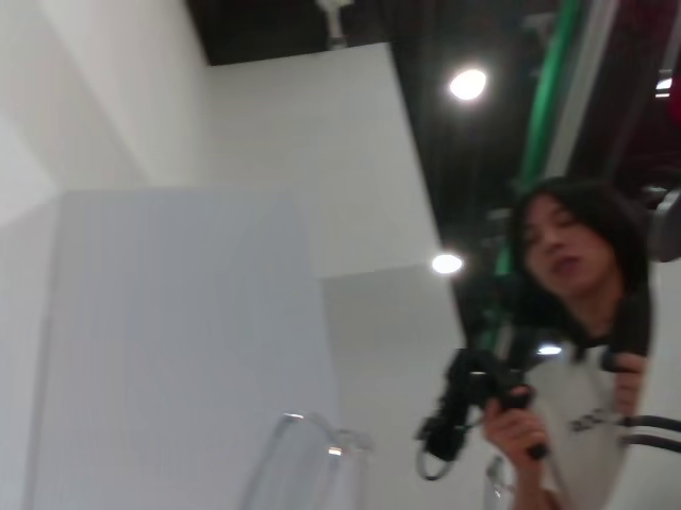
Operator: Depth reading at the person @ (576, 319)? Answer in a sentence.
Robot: Seen from the camera, the person @ (576, 319) lies at a depth of 1.14 metres.
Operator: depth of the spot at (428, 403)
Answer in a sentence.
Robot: The spot at (428, 403) has a depth from the camera of 1.94 metres.
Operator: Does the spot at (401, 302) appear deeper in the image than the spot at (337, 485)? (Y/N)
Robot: Y
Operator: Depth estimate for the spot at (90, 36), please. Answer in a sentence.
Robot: The depth of the spot at (90, 36) is 1.43 metres.
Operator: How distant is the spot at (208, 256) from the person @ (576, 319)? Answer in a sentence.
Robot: Between the person @ (576, 319) and the spot at (208, 256), the distance is 0.64 metres.
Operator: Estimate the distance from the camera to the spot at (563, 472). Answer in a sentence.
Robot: Seen from the camera, the spot at (563, 472) lies at a depth of 1.07 metres.
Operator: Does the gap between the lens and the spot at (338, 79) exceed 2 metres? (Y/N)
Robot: Y
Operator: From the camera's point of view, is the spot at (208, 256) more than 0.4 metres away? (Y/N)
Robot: Y
